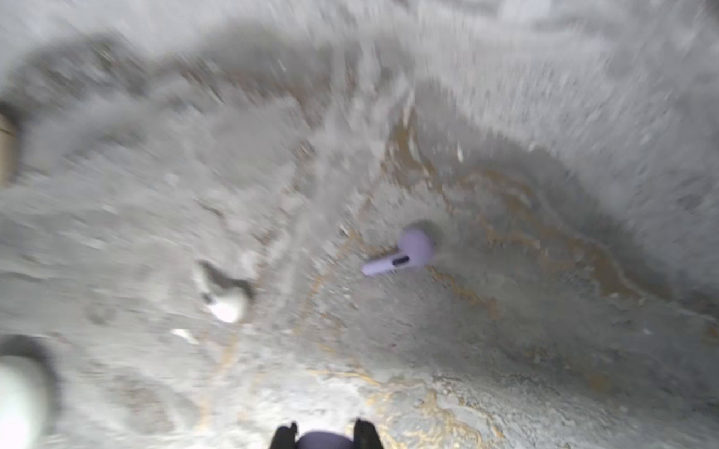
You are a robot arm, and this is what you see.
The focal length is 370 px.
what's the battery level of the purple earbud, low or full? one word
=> Unknown
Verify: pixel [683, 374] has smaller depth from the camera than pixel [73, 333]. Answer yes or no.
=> yes
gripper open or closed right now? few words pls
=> Open, fingers apart
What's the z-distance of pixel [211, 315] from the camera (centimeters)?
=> about 18.2 cm
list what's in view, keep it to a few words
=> purple earbud, white earbud, rounded white object, tan object at edge, gripper tips
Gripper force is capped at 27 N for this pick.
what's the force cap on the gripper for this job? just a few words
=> 27 N
